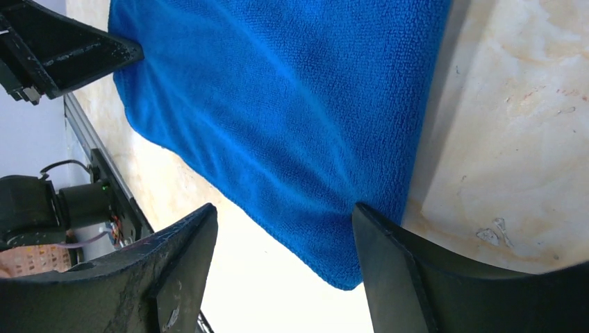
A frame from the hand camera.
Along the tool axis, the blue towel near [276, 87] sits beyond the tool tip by 7 centimeters.
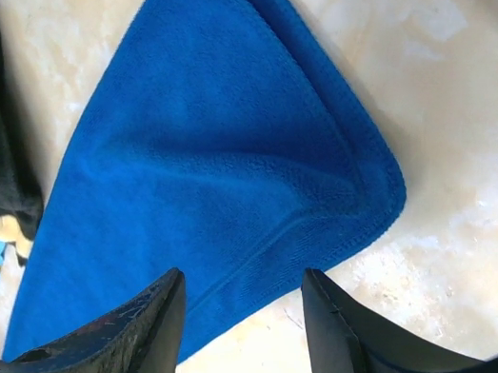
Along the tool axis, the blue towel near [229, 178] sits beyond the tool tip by 6 centimeters.
